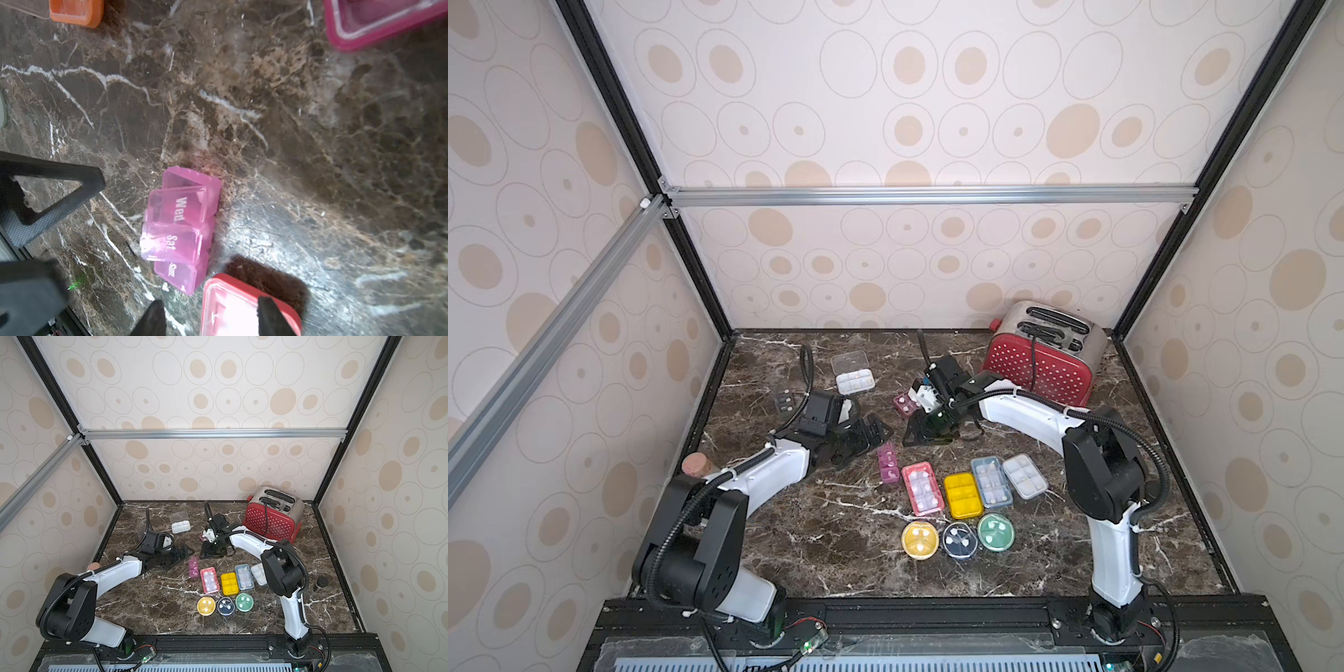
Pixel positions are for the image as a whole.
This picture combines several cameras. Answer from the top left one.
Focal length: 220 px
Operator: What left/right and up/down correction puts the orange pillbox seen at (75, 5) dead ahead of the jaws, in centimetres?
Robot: 12.1 centimeters left and 13.2 centimeters up.
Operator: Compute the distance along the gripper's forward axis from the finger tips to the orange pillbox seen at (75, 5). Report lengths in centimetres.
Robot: 17.3 centimeters.
